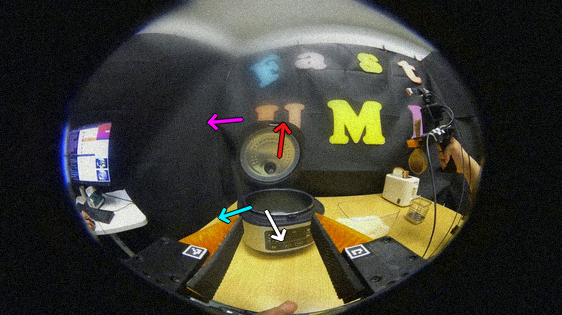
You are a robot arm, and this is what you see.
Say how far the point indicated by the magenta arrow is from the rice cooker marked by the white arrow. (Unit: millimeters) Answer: 908
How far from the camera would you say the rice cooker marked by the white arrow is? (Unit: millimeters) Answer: 240
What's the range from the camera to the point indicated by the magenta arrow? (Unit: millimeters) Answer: 842
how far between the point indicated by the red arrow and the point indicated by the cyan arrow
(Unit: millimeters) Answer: 449
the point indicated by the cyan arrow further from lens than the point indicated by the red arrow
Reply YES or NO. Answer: YES
